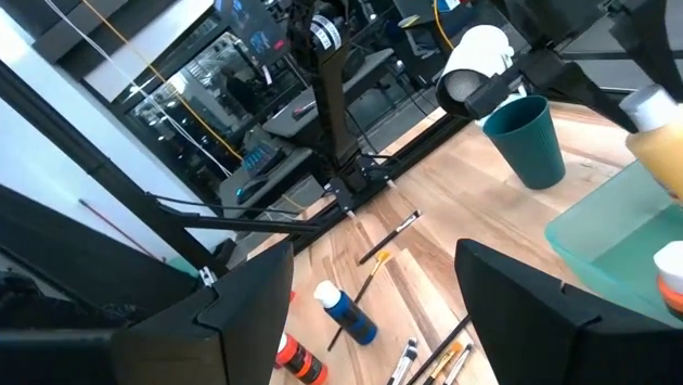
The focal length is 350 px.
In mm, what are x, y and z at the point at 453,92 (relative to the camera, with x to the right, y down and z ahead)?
(205, -182, 634)

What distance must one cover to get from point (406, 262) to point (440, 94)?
0.320 m

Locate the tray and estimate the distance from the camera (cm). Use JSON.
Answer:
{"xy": [610, 236], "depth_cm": 34.4}

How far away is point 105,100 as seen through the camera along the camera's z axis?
11.151 feet

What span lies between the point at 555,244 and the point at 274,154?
1056mm

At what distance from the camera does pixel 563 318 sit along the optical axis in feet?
0.199

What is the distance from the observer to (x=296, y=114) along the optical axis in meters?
1.208

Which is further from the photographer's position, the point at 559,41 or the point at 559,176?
the point at 559,176

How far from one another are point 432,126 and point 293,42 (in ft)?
1.385

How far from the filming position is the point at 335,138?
658mm

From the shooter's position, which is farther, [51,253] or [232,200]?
[51,253]

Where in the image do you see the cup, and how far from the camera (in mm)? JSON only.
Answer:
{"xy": [526, 140], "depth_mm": 422}

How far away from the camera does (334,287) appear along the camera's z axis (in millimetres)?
435

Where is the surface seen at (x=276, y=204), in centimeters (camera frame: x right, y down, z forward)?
(-20.9, 3.8, 114.5)

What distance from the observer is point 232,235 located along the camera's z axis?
12.326 feet

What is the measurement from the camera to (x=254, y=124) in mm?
3702

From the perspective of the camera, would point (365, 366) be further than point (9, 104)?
No

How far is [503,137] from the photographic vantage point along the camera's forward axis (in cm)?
43.2

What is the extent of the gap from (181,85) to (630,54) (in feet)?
12.580
